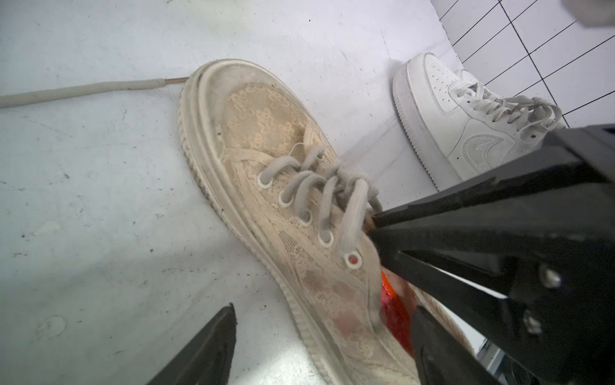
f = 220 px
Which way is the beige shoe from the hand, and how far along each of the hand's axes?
4.6 cm to the left; 6.4 cm up; 8.0 cm forward.
